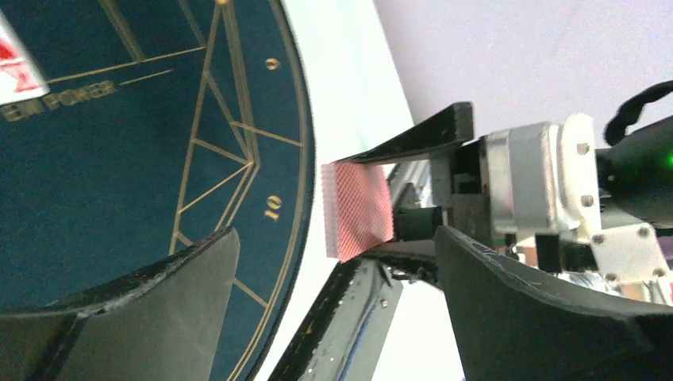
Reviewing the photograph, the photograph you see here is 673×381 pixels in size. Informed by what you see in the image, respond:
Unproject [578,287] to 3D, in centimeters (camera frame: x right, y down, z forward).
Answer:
(5.7, 2.3, 8.1)

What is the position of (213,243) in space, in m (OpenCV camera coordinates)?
(-0.044, 0.018, 0.120)

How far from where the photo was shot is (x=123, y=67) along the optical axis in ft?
0.735

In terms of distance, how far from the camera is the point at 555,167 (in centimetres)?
12.5

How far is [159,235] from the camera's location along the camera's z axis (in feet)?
0.755

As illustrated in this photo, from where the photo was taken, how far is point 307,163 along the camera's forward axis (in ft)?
1.239

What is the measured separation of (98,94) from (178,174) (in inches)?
2.70

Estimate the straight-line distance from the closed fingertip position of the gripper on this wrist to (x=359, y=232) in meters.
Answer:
0.094

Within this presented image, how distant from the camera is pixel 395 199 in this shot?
0.579 metres

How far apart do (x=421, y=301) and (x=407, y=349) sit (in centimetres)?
10.3

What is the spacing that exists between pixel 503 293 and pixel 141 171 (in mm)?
226

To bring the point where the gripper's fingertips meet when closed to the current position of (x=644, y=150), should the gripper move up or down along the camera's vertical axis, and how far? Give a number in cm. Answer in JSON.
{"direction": "up", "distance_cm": 3.7}

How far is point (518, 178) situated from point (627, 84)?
64.6cm

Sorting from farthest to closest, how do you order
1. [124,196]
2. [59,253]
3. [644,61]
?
[644,61] → [124,196] → [59,253]

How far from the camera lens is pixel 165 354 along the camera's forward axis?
0.087m

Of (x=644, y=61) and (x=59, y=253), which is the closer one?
(x=59, y=253)

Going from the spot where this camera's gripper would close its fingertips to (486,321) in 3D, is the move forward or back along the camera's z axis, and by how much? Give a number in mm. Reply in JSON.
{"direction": "back", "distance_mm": 53}

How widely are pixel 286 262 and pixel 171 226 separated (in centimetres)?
12.2

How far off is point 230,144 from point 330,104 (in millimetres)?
189

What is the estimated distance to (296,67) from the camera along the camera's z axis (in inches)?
14.95

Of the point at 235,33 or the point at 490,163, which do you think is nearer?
the point at 490,163

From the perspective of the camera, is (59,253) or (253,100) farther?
(253,100)

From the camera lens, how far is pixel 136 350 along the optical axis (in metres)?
0.075

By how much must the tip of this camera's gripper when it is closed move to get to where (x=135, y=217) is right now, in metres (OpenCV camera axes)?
(-0.129, -0.001, 0.069)

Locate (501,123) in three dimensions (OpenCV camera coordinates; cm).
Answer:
(33.8, -14.1, 70.4)

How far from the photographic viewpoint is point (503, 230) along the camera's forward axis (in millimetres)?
139

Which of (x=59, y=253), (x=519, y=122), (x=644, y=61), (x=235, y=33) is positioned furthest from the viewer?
(x=519, y=122)
